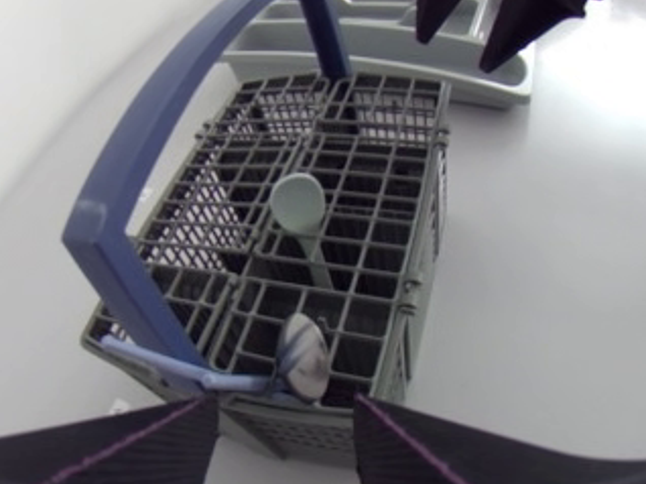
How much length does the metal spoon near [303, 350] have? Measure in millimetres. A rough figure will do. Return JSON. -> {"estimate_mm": 30}
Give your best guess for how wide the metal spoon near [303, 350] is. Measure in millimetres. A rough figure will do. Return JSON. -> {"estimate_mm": 19}
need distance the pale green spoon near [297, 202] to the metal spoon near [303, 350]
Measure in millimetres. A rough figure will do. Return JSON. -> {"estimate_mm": 75}
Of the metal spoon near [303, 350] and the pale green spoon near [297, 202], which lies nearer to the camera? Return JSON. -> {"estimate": "metal spoon"}
